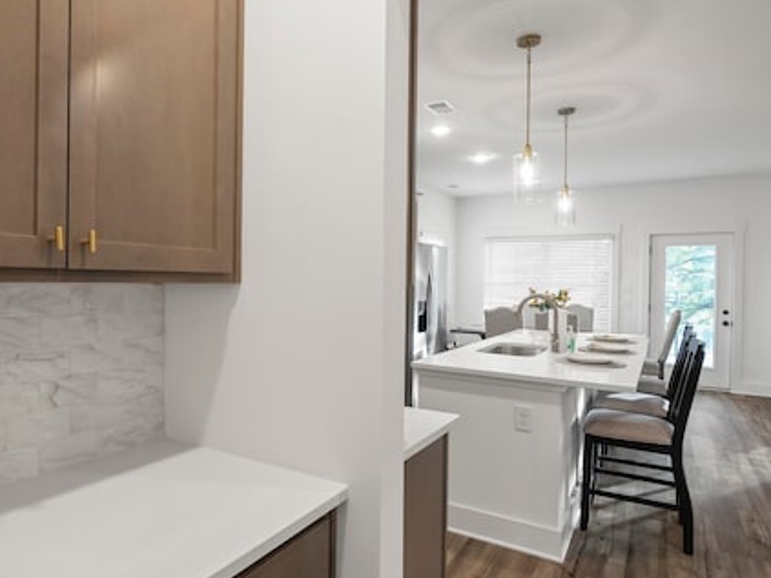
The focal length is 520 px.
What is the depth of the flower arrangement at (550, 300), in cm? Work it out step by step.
Edge pixels: (523, 302), (569, 301)
Actual span ≈ 31.7 cm
Span in pixels = sqrt((569 - 523)^2 + (302 - 301)^2) = 46 px
Distance from the camera = focal length * actual span / span in pixels = 520 * 31.7 / 46 = 358.3 cm
